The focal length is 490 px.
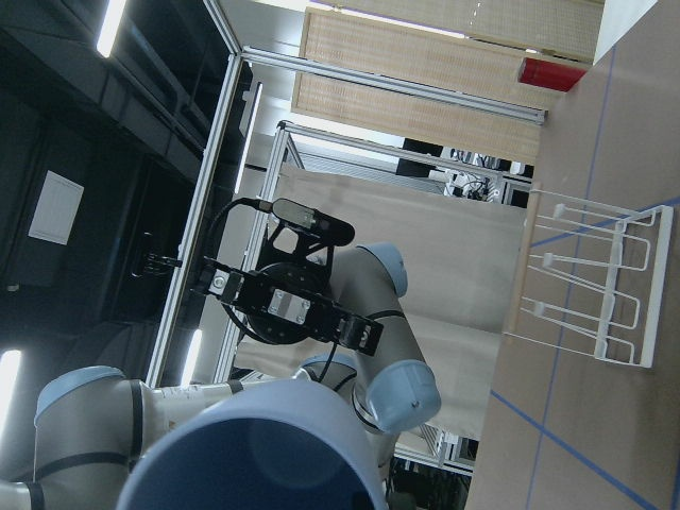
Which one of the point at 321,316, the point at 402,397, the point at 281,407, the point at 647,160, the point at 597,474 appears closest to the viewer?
the point at 281,407

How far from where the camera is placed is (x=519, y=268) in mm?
742

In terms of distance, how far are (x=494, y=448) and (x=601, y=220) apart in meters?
0.617

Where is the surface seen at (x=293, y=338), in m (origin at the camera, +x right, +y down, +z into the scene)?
(-0.047, 0.086, 0.497)

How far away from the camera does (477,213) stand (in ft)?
6.368

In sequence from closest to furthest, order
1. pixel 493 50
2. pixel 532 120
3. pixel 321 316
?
pixel 321 316
pixel 532 120
pixel 493 50

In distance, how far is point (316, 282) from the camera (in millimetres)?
544

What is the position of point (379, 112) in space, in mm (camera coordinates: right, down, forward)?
(153, -547, 1898)

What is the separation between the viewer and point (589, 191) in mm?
986

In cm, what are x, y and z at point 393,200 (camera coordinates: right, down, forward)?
(21.5, -21.3, 197.2)

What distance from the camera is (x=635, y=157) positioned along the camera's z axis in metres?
0.821

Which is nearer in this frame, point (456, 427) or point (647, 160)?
point (647, 160)

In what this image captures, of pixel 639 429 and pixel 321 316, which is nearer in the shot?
pixel 321 316

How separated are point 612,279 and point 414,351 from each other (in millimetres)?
425

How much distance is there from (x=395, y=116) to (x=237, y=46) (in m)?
0.695

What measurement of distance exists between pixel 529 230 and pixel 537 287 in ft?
1.569

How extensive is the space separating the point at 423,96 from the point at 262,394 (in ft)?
4.436

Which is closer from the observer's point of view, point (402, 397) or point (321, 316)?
point (321, 316)

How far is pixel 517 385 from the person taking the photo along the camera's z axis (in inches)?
44.46

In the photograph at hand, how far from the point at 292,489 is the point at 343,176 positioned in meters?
1.846

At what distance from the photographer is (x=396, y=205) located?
1.966m

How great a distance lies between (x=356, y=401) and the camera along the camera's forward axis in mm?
621

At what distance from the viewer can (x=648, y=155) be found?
77.9cm
